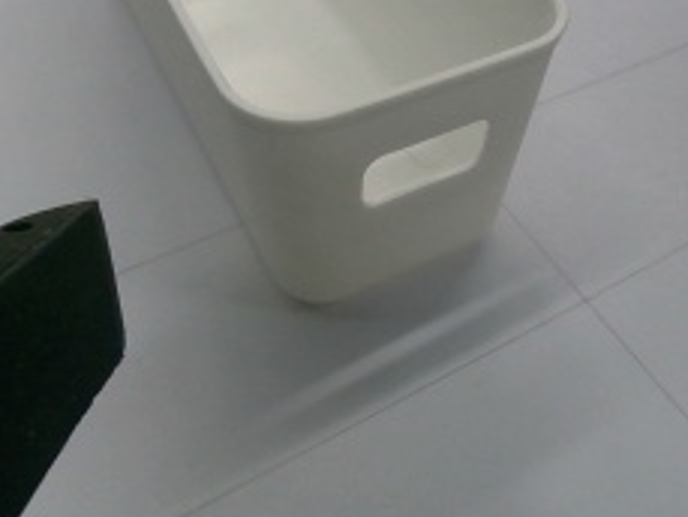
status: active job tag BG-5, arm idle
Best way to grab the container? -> Pinch the rim or use the handle slot.
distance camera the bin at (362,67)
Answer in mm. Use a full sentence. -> Seen from the camera, the bin at (362,67) lies at a depth of 304 mm.
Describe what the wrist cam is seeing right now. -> A white, open-topped plastic bin with rounded corners and a handle cutout stands on a pale grey surface marked with thin lines. A dark, angular part, probably the gripper, pokes in at the left edge. The image is a bit soft, and there's a shadow with a lighter streak in front of the bin.
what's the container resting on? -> It's sitting on a light grey surface with thin lines running across it.
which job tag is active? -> The active job tag is BG-5.
